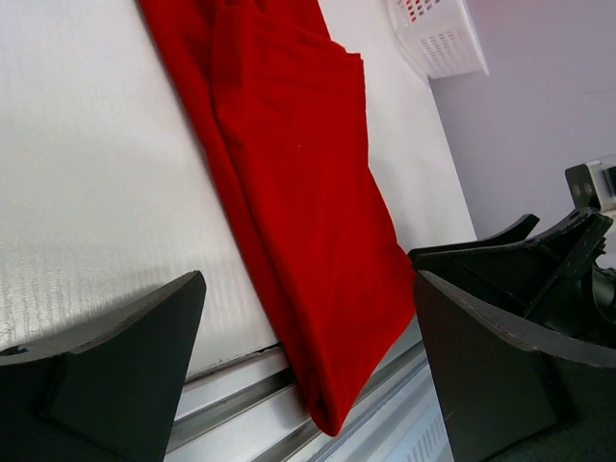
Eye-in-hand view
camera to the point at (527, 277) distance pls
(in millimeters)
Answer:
259 mm
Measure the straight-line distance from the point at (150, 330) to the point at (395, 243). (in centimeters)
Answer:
26.2 cm
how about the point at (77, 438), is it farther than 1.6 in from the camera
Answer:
yes
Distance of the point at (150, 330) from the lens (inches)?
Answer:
4.1 in
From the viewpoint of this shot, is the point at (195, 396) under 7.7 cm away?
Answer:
no
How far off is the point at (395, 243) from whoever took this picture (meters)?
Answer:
0.332 m
